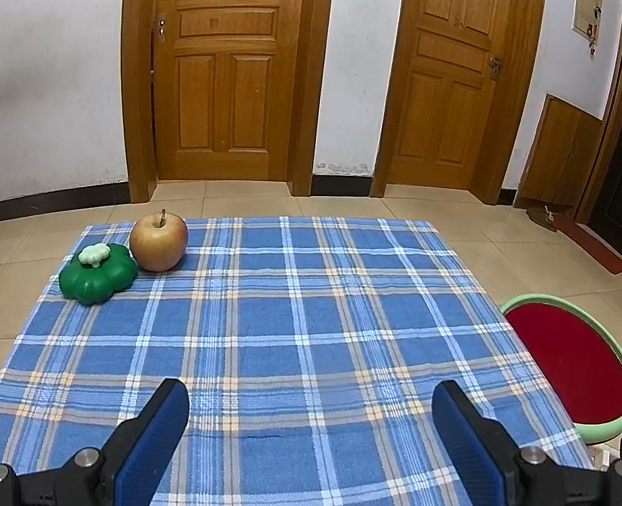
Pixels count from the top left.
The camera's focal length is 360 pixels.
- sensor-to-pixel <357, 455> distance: 0.23m
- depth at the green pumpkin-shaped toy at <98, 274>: 0.33m
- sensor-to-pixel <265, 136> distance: 1.95m
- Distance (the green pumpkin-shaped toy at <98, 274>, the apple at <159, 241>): 0.08m
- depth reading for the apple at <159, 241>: 0.36m
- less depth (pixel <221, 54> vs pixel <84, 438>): Pixel <84, 438>
